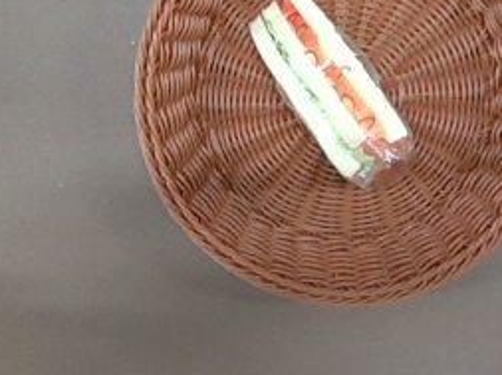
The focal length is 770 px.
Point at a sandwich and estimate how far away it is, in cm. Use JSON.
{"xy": [330, 86], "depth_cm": 48.2}
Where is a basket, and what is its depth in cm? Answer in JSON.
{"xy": [205, 177], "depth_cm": 57.0}
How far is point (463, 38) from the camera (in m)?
0.550
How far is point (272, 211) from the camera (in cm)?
59.1
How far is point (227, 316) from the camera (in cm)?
63.1
